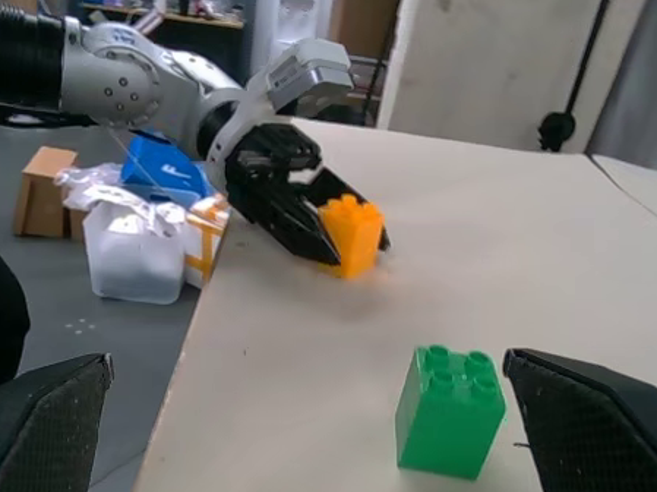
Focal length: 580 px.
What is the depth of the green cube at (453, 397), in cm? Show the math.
True size ≈ 4.8 cm
Endpoints: (439, 475), (461, 354)
Apparent size = √((461 - 439)² + (475 - 354)²) = 123 px
Distance from the camera = focal length × true size / apparent size = 580 × 4.8 / 123 = 22.6 cm
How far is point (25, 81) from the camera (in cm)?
34.1
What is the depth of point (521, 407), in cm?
10.0
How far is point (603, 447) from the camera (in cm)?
7.4
